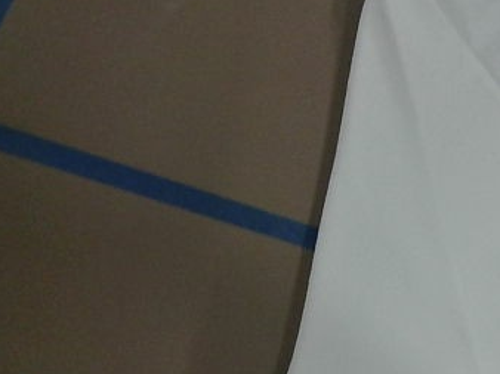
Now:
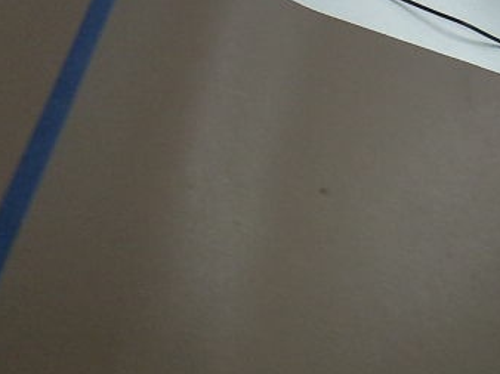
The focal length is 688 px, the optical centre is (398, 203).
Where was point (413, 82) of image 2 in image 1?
out of view
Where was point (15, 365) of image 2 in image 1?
out of view
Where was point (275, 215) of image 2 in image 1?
out of view
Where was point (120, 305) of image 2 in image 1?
out of view
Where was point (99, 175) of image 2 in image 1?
out of view
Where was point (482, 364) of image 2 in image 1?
out of view
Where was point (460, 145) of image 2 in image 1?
out of view
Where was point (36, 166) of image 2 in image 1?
out of view
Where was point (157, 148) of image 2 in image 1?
out of view
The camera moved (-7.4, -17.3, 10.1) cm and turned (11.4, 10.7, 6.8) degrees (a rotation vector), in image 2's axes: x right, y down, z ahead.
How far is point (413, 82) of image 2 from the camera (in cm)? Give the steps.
Same point in image 1: out of view, so can't triangulate
Estimated depth ~ 38.8 cm
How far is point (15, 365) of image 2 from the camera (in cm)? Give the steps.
Same point in image 1: out of view, so can't triangulate
Estimated depth ~ 24.0 cm
